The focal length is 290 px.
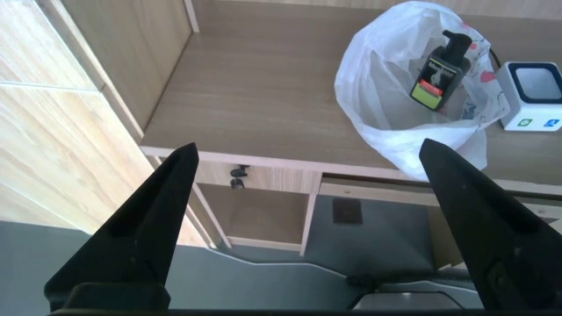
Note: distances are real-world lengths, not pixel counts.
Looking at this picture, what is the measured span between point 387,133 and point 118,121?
0.396 m

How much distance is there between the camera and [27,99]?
0.417 m

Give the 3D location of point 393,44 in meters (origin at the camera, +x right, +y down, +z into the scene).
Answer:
(0.213, -0.228, 0.547)

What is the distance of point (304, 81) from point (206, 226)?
22.48 inches

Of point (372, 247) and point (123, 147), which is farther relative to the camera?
point (372, 247)

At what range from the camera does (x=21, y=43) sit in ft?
1.081

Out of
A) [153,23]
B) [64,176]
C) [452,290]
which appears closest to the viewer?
[153,23]

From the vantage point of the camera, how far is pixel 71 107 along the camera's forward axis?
419 mm

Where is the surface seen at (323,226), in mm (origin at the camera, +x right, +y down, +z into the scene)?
(163, 247, 1126)

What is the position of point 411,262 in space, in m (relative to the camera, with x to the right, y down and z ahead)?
(0.473, 0.363, 1.052)

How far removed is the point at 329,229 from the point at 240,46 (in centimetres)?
76.9

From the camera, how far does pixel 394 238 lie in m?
1.102

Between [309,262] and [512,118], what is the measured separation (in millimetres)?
778

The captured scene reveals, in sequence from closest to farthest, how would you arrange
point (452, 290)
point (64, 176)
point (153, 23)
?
point (153, 23) < point (64, 176) < point (452, 290)

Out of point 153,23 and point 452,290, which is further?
point 452,290

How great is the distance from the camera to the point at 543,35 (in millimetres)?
646

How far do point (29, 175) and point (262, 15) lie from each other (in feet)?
2.175

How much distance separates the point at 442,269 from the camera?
1.036 meters

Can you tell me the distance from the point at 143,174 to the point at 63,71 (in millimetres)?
260

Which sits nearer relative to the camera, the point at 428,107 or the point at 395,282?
the point at 428,107

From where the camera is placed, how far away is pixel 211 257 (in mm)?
1074

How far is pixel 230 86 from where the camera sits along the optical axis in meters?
0.543

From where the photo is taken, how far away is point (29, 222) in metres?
1.157
